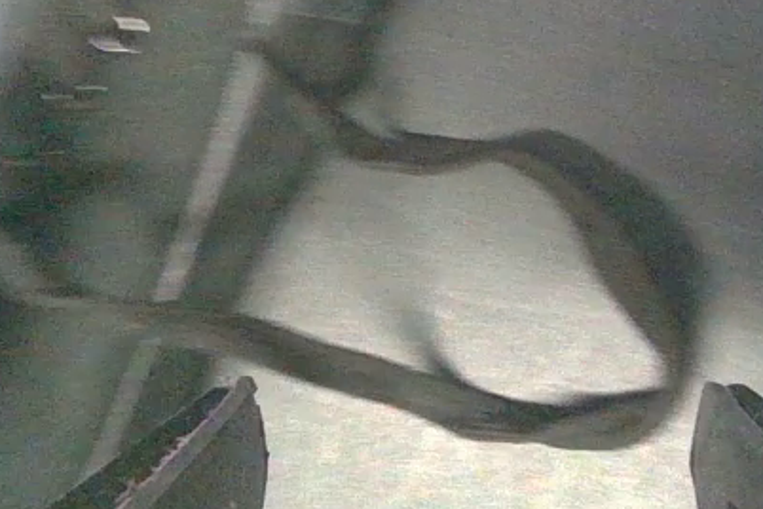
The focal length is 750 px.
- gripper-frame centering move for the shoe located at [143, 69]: left: 7.1 cm, up: 2.1 cm
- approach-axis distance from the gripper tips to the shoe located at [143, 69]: 7.8 cm
